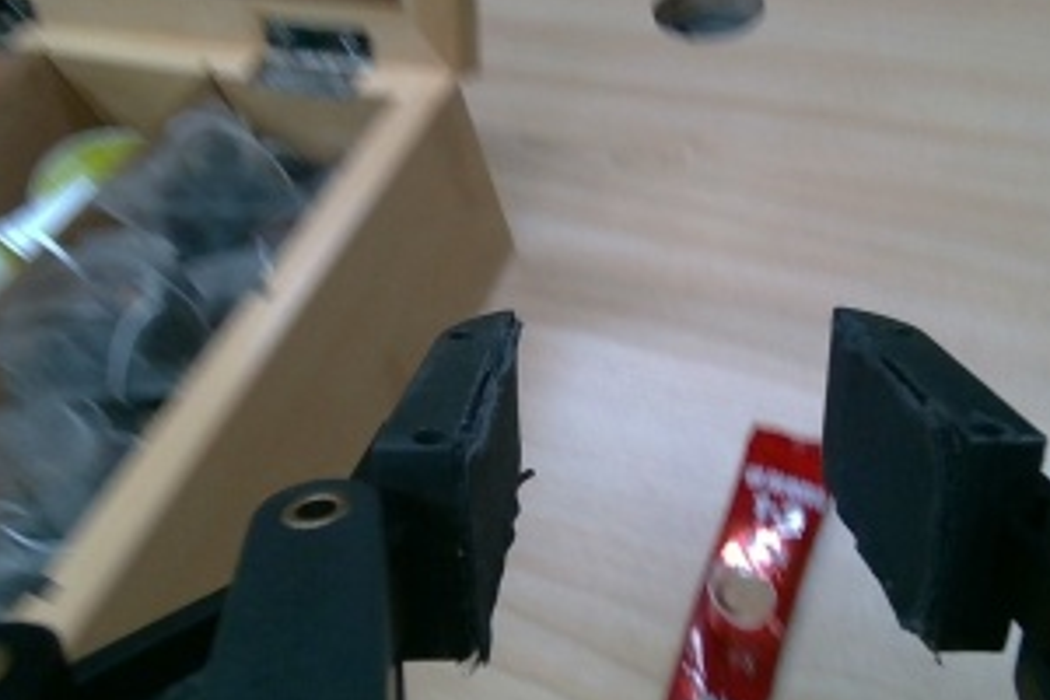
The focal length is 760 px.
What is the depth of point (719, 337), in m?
0.24
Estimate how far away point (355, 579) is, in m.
0.06
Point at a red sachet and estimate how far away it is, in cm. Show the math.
Location: (778, 498)
Opposite edges: (705, 579), (792, 605)
Size in pixels = sqrt((792 - 705)**2 + (605 - 579)**2) = 91 px
Real size ~ 2.2 cm
Distance = focal length * real size / size in pixels = 760 * 2.2 / 91 = 18.4 cm
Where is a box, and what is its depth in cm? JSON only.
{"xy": [113, 8], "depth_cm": 24.3}
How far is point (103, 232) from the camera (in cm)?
19.1
